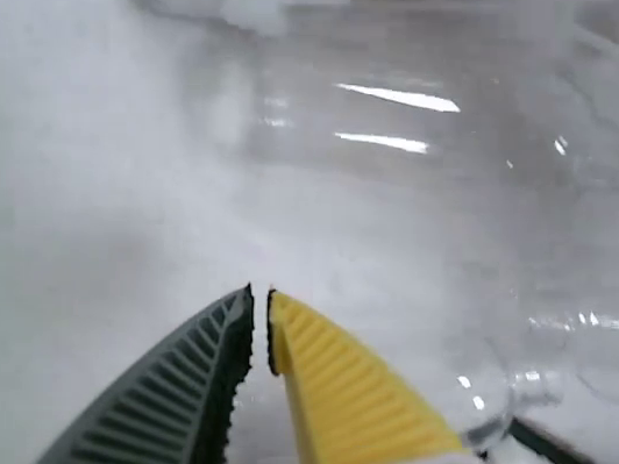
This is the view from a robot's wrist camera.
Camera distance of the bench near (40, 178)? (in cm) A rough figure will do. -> 19 cm.
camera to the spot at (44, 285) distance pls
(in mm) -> 201 mm.
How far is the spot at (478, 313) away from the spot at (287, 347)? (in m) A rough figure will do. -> 0.10 m.
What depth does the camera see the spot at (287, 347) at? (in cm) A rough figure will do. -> 12 cm.
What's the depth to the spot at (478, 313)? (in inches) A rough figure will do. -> 8 in.
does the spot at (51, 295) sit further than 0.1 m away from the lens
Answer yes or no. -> Yes.
